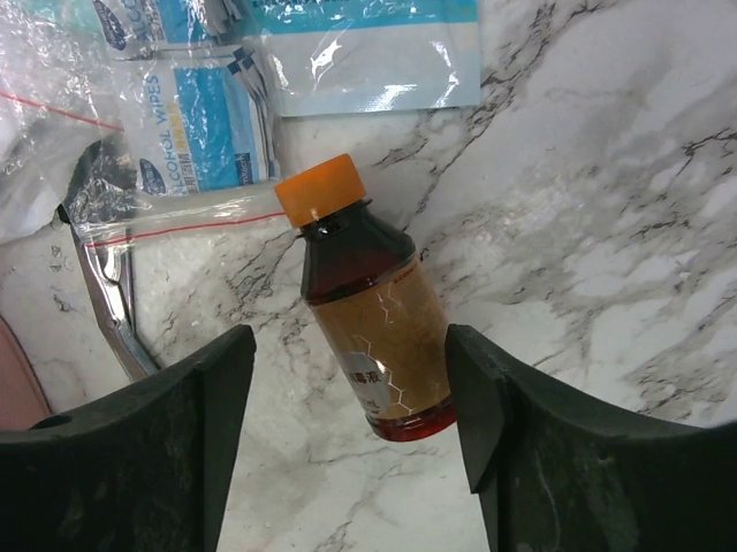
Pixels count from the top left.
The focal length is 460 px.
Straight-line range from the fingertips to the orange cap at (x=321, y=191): 4.7 cm.
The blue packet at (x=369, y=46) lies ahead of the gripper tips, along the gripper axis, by 8.0 cm.
